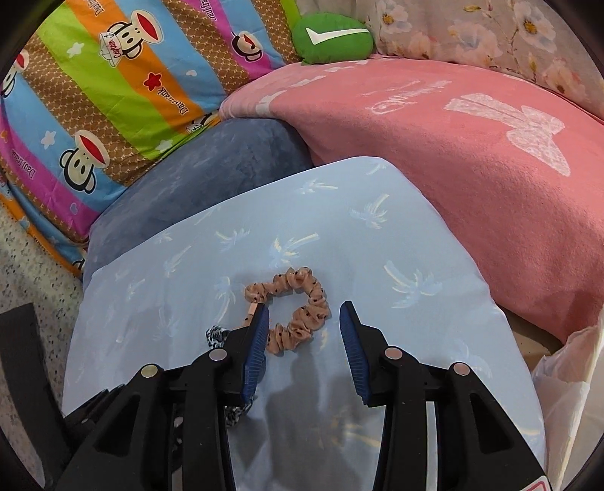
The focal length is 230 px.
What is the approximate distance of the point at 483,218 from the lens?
23.9 cm

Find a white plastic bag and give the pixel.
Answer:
(566,377)

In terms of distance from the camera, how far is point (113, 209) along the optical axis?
0.590 m

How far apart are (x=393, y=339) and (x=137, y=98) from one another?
906 millimetres

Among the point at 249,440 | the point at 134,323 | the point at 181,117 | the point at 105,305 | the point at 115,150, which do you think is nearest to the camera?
the point at 249,440

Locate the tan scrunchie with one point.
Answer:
(299, 306)

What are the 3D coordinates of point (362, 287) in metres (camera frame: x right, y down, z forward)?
(0.048, 0.027, 0.186)

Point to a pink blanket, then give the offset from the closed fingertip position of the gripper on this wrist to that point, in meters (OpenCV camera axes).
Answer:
(453, 159), offset (0.186, -0.154, 0.101)

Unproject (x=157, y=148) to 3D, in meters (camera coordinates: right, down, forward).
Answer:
(-0.533, -0.382, 0.667)

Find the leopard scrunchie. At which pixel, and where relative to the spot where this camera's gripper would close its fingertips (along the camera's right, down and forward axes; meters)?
(217, 335), offset (-0.075, 0.033, 0.052)

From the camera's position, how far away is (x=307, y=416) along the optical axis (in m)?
0.135

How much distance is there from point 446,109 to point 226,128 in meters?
0.641

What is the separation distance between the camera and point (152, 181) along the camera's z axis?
59.9 centimetres

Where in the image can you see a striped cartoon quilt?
[113, 95]

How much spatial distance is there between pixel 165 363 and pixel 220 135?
66.6 cm

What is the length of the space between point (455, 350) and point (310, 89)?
0.586 meters

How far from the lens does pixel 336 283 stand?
0.638 feet

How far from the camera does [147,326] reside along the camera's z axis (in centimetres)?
22.8

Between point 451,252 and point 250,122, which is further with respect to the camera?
point 250,122

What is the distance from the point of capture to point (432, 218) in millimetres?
207

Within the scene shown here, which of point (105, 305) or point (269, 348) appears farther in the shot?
point (105, 305)

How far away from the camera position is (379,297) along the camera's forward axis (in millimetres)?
176

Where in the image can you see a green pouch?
(333, 37)
